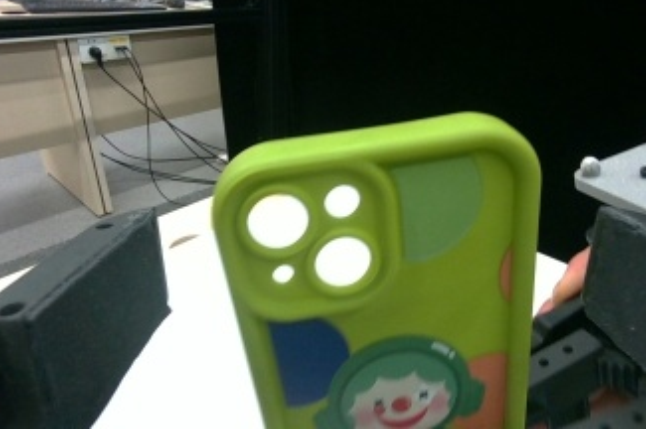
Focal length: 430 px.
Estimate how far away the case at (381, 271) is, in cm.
9.8
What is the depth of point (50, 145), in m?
1.49
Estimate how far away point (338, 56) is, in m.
1.31
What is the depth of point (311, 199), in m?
0.09
